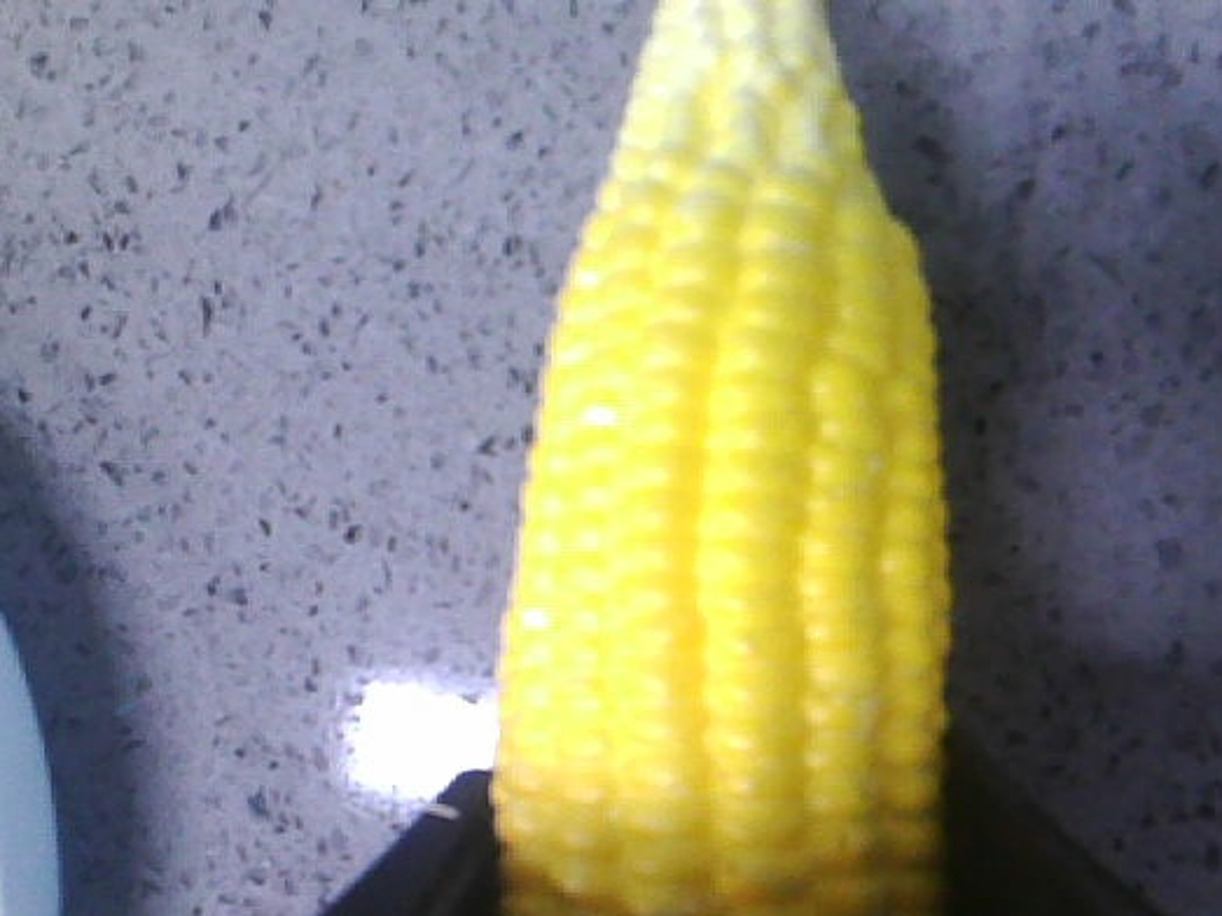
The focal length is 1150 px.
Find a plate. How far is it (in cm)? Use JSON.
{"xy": [12, 882], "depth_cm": 14.8}
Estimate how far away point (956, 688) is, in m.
0.139
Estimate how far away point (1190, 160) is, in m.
0.136
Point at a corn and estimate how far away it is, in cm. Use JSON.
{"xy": [727, 625], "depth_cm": 9.4}
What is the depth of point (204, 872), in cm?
16.1
